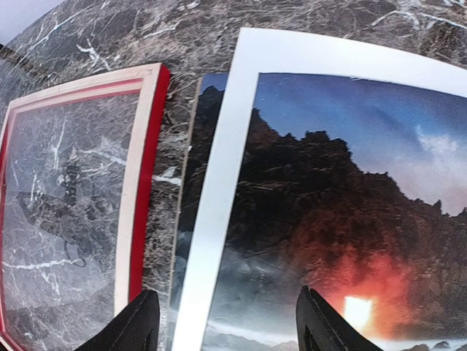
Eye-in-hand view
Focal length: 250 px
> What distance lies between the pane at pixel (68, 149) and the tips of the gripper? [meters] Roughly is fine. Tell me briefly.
About 0.26m from the pane at pixel (68, 149).
